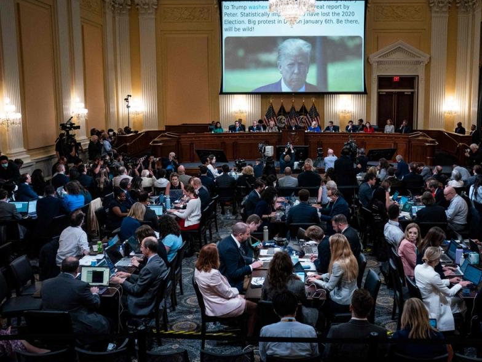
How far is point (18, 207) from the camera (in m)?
8.805
